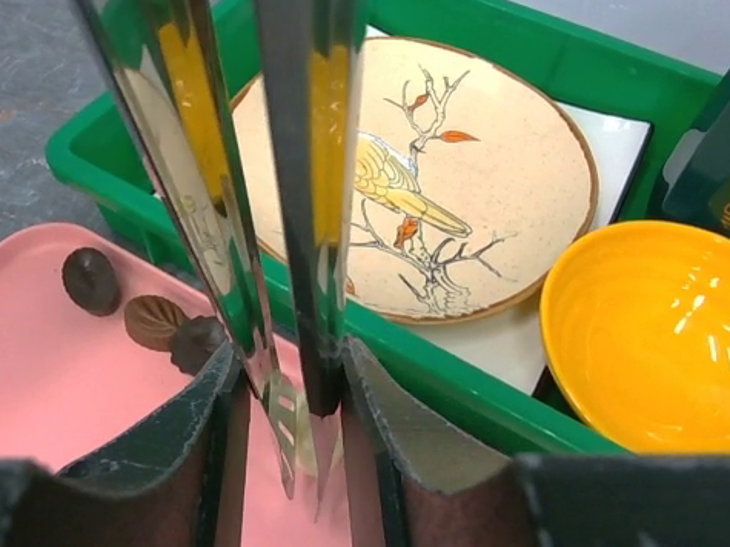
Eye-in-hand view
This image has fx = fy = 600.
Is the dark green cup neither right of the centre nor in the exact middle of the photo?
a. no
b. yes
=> a
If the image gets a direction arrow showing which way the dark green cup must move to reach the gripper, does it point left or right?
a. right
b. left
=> b
